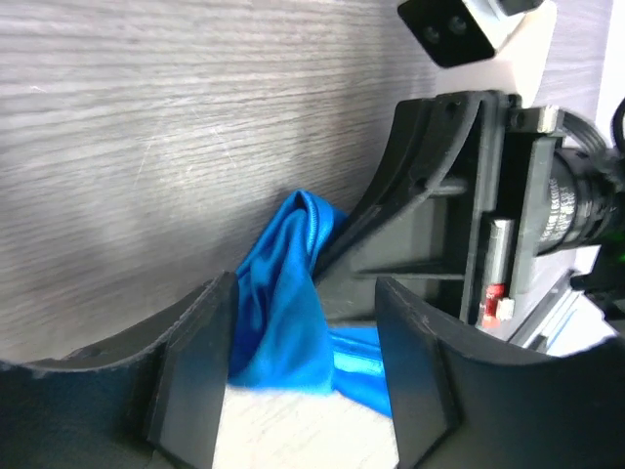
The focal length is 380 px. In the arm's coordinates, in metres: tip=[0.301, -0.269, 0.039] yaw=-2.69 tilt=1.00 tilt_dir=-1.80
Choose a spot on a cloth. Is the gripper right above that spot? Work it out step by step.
Cloth: pixel (285, 349)
Spot straight below the gripper: (258, 269)
Gap right in the picture ≈ -0.011 m (measured in the arm's xy plane; from this camera angle, the point appears right of the landing spot)
Gap up in the picture ≈ -0.023 m
Picture right, in the arm's axes = (cos(yaw), sin(yaw)) = (cos(-2.69), sin(-2.69)) = (-0.900, -0.436)
Picture up, in the arm's axes = (-sin(yaw), cos(yaw)) = (0.436, -0.900)
Move = gap right * picture right + gap up * picture up = -0.011 * (-0.900, -0.436) + (-0.023) * (0.436, -0.900) = (0.000, 0.025) m
Target = tip + move = (0.301, -0.269) + (0.000, 0.025) = (0.301, -0.244) m
Distance to move = sqrt(0.000^2 + 0.025^2) = 0.025 m
Lined up (within 0.02 m)? 0.025 >= 0.02, so no
